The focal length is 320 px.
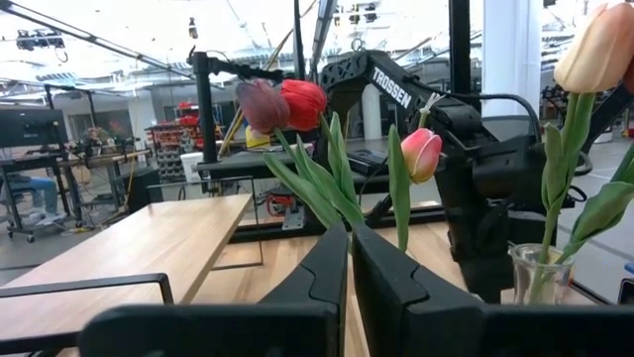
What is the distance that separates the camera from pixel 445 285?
0.212 feet

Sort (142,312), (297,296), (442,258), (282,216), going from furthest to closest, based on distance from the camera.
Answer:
(282,216) → (442,258) → (297,296) → (142,312)

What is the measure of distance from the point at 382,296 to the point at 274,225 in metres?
0.738

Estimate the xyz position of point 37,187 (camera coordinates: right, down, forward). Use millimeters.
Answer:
(-2973, 68, 3336)

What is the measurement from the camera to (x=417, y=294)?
2.39 inches

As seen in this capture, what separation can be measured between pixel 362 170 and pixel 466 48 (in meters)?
0.494

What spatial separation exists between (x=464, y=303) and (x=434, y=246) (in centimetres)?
64.6

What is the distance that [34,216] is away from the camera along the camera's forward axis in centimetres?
335.8

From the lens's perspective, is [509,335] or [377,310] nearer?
[509,335]

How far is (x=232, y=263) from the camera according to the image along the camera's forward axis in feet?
2.139

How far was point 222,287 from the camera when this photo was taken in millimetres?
572

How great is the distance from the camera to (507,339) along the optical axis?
3.6cm

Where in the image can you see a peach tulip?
[599,45]

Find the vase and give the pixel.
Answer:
(540, 276)

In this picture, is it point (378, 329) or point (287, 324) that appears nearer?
point (287, 324)

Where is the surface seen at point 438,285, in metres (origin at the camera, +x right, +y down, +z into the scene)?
(0.024, 0.021, 0.065)

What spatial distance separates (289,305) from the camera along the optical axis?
1.41 inches

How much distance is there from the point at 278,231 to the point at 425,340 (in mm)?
724

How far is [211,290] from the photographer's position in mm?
564
